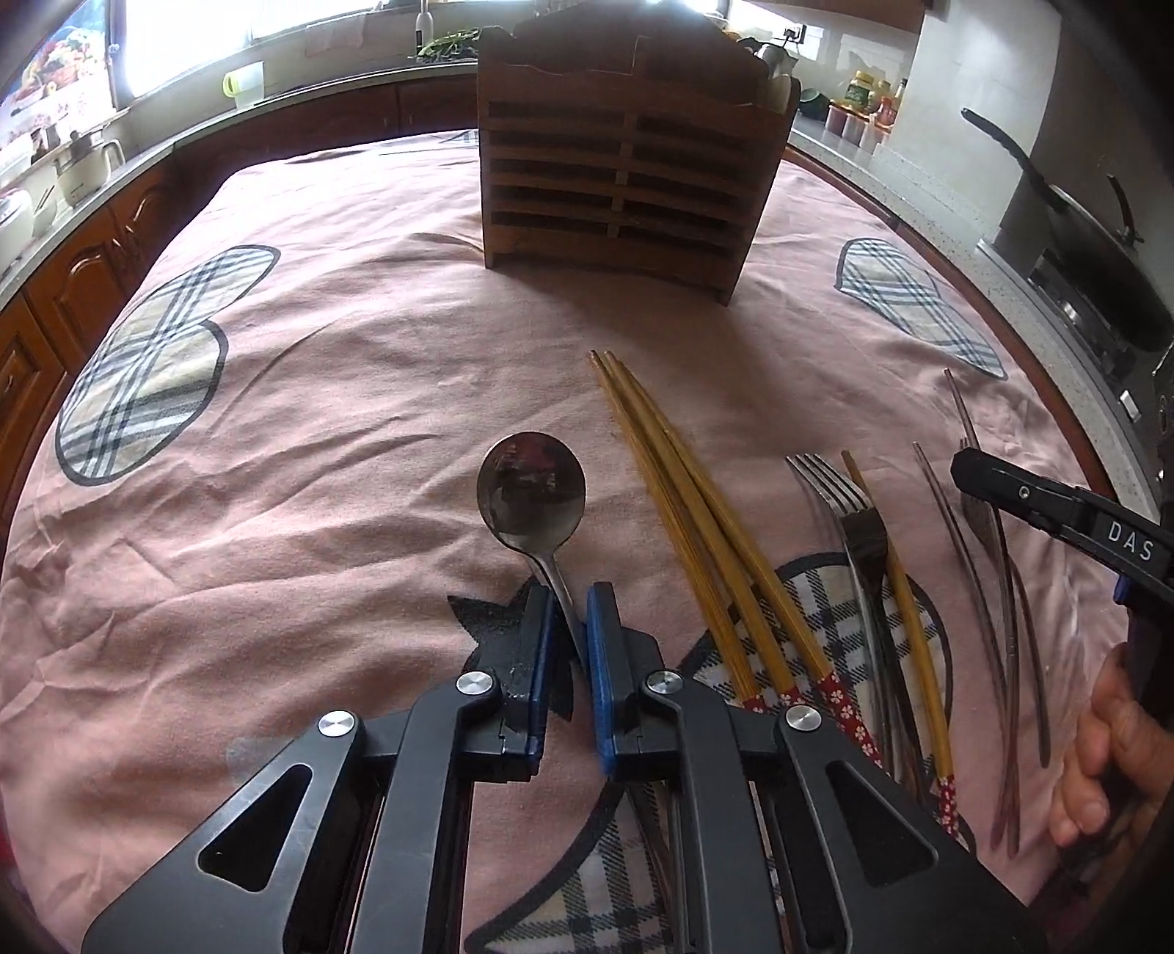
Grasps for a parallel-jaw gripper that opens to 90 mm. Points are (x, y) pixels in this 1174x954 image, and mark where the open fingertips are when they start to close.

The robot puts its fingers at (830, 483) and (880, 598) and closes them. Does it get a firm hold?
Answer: No

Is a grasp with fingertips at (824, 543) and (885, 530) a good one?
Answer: Yes

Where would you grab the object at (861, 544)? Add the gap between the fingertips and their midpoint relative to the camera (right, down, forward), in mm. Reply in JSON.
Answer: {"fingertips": [[817, 539], [889, 536]], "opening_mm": 41, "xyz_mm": [112, 22, 147]}

